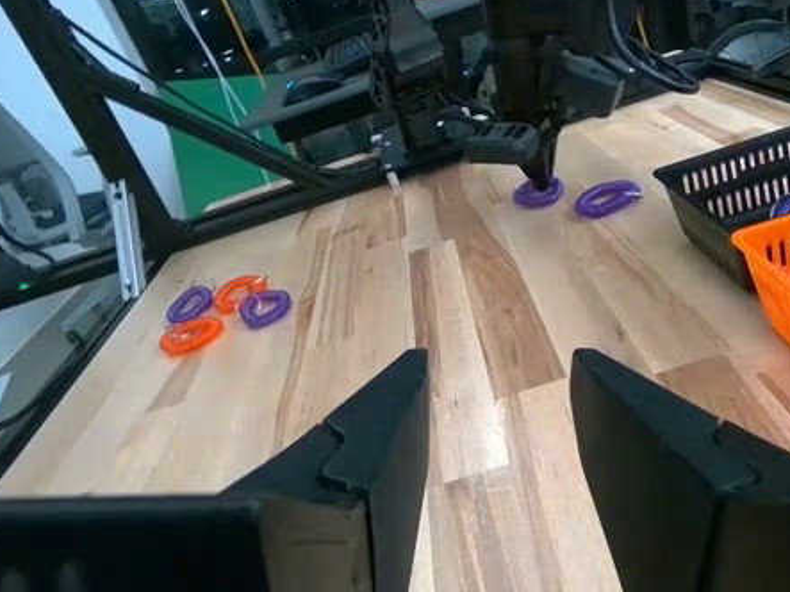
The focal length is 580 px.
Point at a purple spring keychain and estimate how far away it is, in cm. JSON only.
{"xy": [259, 318], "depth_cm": 50.1}
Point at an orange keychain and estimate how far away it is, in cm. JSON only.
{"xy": [252, 282], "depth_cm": 56.3}
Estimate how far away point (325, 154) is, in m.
1.02
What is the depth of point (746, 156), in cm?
39.9
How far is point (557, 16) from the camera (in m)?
0.40
